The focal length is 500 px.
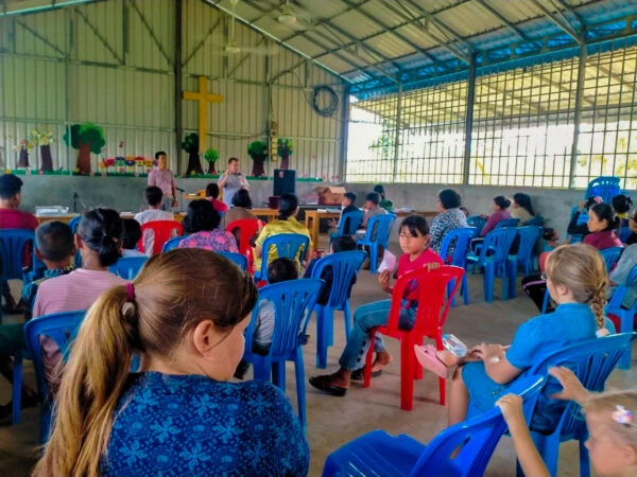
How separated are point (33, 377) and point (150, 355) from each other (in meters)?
2.43

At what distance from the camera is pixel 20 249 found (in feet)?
12.0

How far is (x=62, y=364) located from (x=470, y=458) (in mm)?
1178

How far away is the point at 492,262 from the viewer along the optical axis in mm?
5012

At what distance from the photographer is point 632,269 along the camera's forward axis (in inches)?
124

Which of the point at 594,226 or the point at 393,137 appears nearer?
the point at 594,226

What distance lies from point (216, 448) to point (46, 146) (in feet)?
34.6

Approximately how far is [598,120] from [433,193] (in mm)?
3184

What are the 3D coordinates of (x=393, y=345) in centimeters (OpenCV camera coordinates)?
(55, 79, 366)

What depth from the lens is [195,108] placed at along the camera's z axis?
1155 cm

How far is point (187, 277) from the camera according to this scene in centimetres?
86

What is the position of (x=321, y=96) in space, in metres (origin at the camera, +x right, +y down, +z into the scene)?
(0.07, -3.73, 13.05)

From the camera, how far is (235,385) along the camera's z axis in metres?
0.84

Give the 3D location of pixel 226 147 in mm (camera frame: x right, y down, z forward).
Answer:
(-2220, -2194, 11977)

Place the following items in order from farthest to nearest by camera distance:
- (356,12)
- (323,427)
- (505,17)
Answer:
1. (356,12)
2. (505,17)
3. (323,427)

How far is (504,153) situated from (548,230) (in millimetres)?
2937

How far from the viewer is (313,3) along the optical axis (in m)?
9.98

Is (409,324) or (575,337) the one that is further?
(409,324)

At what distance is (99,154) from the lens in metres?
10.7

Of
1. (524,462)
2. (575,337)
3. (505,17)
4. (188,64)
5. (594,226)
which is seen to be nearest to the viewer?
(524,462)

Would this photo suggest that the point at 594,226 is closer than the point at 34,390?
No

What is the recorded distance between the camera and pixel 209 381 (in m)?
0.85

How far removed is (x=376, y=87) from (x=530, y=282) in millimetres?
9083
